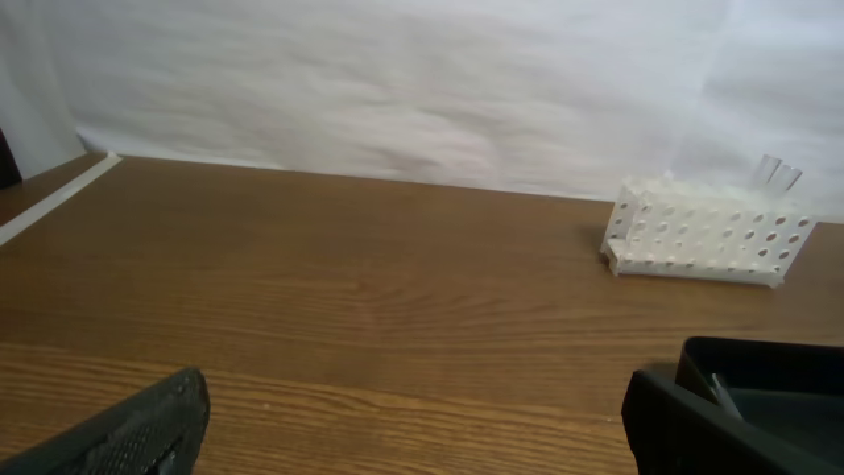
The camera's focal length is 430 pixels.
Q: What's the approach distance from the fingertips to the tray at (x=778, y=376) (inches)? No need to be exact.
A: 7
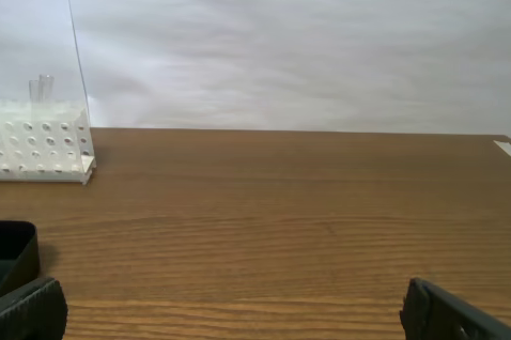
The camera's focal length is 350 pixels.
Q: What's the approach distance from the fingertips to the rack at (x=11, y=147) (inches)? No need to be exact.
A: 13
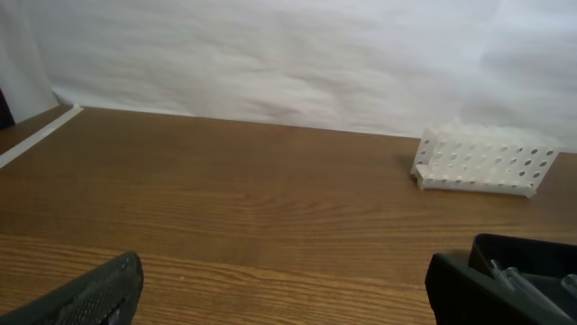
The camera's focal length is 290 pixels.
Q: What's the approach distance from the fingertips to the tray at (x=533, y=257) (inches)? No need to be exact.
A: 7
